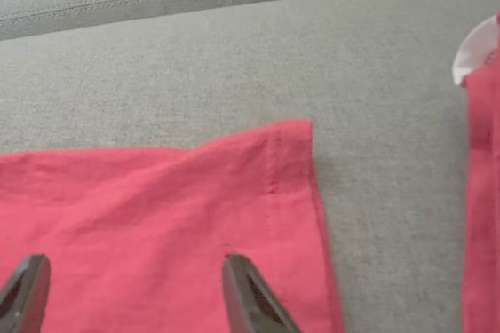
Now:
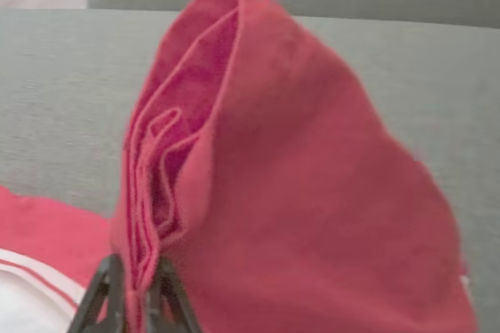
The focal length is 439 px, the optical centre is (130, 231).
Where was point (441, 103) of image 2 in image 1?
[136, 56]
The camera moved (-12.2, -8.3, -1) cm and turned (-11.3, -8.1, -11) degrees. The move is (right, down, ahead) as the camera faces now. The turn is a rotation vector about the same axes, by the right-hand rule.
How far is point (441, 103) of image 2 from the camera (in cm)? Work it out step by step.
Same point in image 1: (136, 56)
Lens distortion: small
Corrected for the turn = (136, 56) rotated by (11.3, 8.1, 11) degrees = (249, -47)
Parallax in x = 249 − 441 = -192 px
Pixels from centre = 249 − 130 = 119 px
Depth = (focal length × move right − pixels from centre × move ahead) / parallax = (439 × (-12.2) − 119 × (-1)) / (-192) = (-5355.8 − (-119)) / (-192) = -5236.8 / (-192) = 27.3 cm
